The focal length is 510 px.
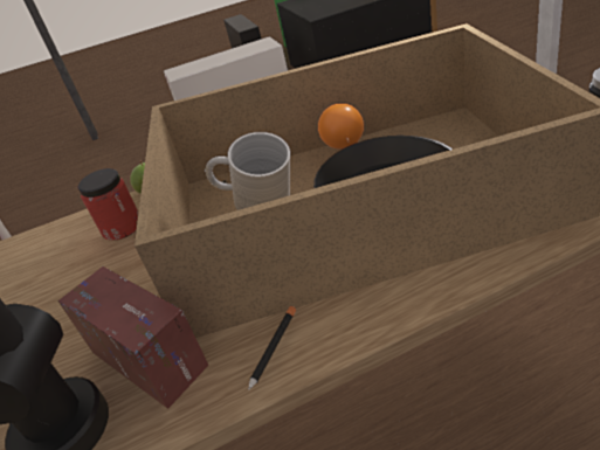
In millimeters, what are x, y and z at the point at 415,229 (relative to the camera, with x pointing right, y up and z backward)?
(149, -5, -655)

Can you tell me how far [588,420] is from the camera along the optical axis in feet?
3.97

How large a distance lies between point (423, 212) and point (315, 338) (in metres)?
0.21

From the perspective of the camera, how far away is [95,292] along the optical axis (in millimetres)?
641

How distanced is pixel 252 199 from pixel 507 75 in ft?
1.53

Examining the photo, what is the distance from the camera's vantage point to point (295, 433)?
134.1 centimetres

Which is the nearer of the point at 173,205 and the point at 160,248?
the point at 160,248

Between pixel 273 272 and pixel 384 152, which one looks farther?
pixel 384 152

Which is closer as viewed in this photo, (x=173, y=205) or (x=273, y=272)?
(x=273, y=272)

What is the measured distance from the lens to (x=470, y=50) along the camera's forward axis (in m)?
0.91

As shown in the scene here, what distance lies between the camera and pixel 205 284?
640 millimetres

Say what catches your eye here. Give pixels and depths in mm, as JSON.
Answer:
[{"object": "box", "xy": [136, 334], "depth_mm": 573}, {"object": "pen", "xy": [271, 347], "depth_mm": 641}, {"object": "mug", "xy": [255, 160], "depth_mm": 767}]

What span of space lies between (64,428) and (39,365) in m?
0.10

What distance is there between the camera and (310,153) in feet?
3.25

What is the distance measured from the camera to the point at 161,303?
0.60 metres

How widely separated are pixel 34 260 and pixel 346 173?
564 mm

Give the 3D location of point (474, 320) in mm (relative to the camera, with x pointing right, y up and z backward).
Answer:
(502, -274, -1482)

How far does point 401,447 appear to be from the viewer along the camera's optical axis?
4.124ft
